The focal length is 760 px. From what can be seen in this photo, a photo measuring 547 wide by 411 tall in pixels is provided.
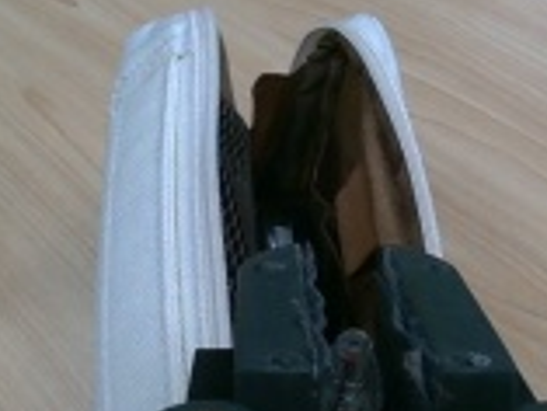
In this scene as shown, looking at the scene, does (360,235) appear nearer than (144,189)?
No

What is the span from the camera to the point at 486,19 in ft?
1.217

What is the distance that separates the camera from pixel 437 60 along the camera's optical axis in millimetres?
352

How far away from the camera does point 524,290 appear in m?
0.270

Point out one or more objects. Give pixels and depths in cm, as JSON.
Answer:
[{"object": "pencil case", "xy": [158, 249], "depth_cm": 14.7}]

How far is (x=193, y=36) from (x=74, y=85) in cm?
17.2

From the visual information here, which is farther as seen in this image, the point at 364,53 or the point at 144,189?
the point at 364,53

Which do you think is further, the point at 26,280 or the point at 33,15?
the point at 33,15

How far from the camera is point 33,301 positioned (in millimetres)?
270

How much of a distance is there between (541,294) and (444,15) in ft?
0.531

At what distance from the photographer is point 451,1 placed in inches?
14.99

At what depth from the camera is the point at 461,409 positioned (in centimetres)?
7.4

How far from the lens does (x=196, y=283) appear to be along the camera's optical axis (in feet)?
0.458

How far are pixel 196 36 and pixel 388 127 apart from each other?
0.052 metres

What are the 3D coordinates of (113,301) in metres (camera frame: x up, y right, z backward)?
(-0.019, -0.032, -0.149)

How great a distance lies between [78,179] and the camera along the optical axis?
1.010 ft

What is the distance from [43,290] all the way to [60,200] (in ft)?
0.142

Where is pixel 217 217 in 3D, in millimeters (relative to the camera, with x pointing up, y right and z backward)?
(-3, -11, -147)
